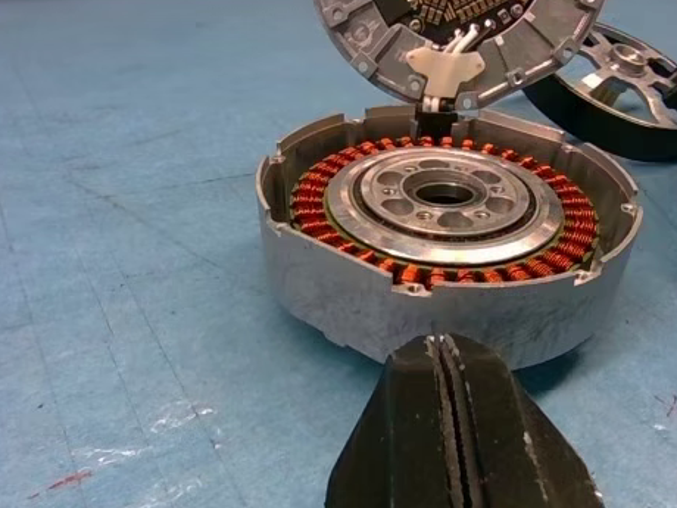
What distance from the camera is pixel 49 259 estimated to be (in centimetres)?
16.8

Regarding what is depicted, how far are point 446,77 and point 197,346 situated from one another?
0.104 meters

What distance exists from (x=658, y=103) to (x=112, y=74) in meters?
0.241

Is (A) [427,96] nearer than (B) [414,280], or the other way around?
(B) [414,280]

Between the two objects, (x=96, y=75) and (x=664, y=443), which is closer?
(x=664, y=443)

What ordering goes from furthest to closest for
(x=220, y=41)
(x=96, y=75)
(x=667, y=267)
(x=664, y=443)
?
1. (x=220, y=41)
2. (x=96, y=75)
3. (x=667, y=267)
4. (x=664, y=443)

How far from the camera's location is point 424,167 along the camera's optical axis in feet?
0.510

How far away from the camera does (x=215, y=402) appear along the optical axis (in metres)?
0.127

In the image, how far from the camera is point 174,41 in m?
0.324

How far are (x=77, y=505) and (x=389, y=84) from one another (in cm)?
13.4

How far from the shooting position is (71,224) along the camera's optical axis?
0.183 metres

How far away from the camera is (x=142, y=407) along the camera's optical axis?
4.96 inches

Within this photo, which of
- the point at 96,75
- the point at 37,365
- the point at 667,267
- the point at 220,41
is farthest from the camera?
the point at 220,41

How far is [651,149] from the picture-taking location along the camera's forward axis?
214 millimetres

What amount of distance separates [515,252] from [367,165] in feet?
0.162

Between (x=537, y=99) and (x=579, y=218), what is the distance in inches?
4.58

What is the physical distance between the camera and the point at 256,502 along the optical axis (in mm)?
108

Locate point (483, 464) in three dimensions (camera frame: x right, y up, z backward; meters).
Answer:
(0.016, -0.024, -0.064)

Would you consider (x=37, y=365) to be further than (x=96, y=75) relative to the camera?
No

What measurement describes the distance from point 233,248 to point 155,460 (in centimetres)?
7.1

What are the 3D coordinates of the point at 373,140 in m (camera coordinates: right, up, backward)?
(0.011, 0.034, -0.176)

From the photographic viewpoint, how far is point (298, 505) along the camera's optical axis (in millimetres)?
107

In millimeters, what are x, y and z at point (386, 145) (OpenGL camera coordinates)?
(14, 32, -170)
